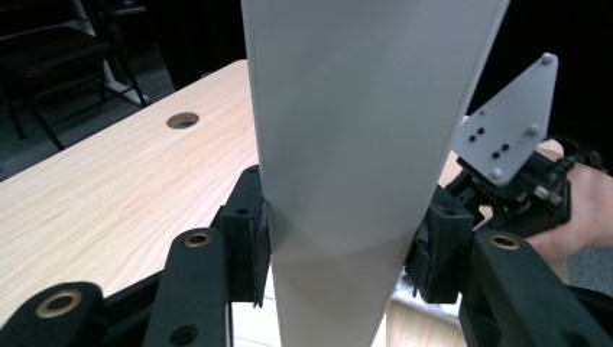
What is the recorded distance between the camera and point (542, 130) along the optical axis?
0.182m

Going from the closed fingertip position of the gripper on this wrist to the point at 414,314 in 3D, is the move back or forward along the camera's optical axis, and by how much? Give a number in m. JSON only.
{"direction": "forward", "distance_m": 0.152}

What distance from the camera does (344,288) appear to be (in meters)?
0.102

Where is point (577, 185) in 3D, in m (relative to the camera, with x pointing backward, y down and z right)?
(-0.225, 0.009, 0.196)

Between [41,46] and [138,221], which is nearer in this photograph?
[138,221]

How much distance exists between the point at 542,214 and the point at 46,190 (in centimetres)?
49.8

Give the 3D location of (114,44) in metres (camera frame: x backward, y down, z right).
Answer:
(-1.309, -0.545, -0.805)

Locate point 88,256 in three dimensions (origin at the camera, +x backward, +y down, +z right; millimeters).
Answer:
(-304, 81, -212)

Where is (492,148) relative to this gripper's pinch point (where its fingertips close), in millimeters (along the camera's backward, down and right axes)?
(-83, -23, 108)

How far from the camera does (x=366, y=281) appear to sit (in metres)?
0.097

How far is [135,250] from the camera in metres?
0.310

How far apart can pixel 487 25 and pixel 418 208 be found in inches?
1.70

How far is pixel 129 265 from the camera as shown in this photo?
29.8cm

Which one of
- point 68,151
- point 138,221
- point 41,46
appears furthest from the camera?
point 41,46

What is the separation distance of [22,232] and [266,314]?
277mm

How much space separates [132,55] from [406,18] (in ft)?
8.244

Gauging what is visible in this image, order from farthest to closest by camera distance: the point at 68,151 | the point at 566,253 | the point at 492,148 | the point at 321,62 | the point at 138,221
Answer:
the point at 68,151 > the point at 138,221 > the point at 566,253 > the point at 492,148 > the point at 321,62

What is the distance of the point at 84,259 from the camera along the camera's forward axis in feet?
0.992

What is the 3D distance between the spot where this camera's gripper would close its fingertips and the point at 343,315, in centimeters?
4.7

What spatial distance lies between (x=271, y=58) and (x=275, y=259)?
6.2 centimetres

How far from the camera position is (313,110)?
0.065m

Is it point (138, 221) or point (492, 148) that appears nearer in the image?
point (492, 148)

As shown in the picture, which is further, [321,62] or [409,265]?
[409,265]

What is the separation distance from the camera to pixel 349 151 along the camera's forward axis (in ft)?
0.230

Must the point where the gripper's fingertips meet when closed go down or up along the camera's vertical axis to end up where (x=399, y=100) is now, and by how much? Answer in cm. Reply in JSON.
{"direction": "up", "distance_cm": 2.2}

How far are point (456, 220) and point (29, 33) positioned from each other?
1873 mm

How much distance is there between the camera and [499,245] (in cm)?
6.8
